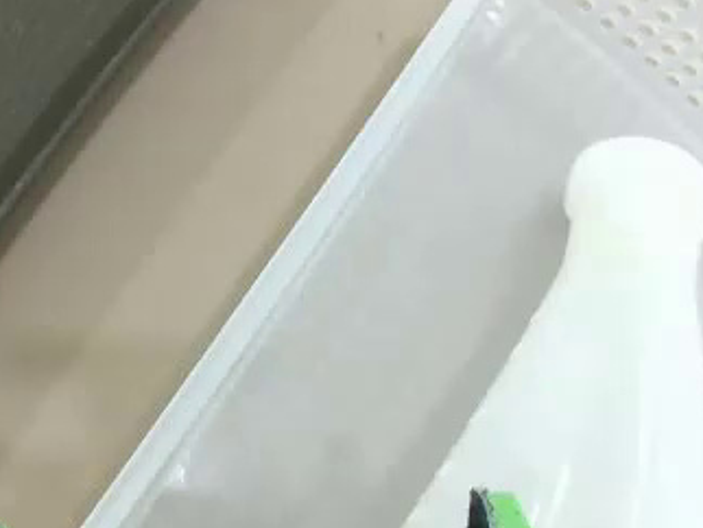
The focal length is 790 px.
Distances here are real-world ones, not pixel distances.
Input: What's the length of the vector from the spot at column 348, row 461 to the spot at column 627, row 86?
Output: About 19.3 cm apart.
Input: The spot at column 348, row 461: less than 13 cm from camera? (Y/N)
Output: N
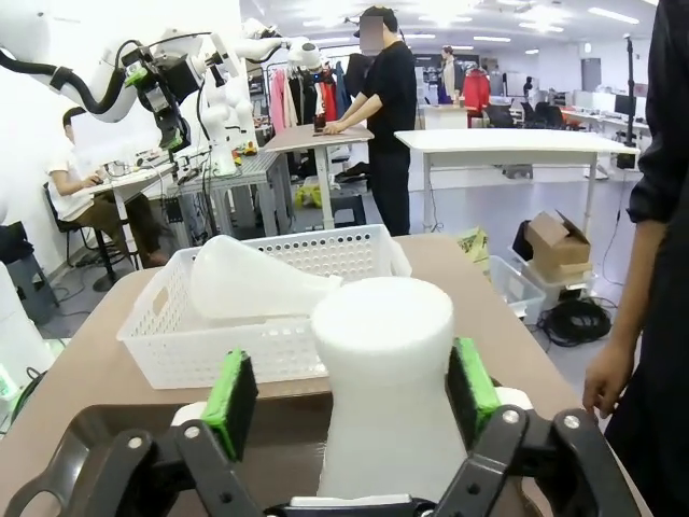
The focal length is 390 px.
Input: What's the length of the vector from the spot at column 151, row 141 to the spot at column 517, row 206?
Output: About 289.8 cm apart.
Input: The spot at column 517, row 206: less than 200 cm from camera? (Y/N)
Output: N
